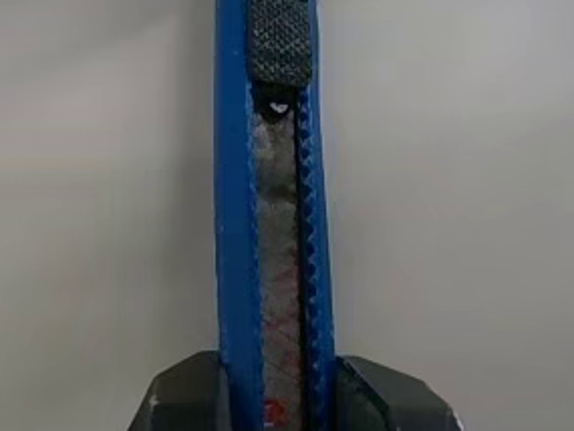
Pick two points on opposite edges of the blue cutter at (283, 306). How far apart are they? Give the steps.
True size ~ 1.4 cm
Opposite edges: (219, 310), (332, 304)
Size in the image = sqrt((332 - 219)**2 + (310 - 304)**2) = 113 px
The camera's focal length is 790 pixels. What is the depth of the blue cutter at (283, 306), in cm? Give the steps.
Distance from the camera = focal length * true size / size in the image = 790 * 1.4 / 113 = 9.8 cm
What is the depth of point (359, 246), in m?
0.110
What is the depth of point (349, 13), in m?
0.121
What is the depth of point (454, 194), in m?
0.115
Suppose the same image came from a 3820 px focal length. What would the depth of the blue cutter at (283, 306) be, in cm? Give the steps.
Distance from the camera = focal length * true size / size in the image = 3820 * 1.4 / 113 = 47.3 cm
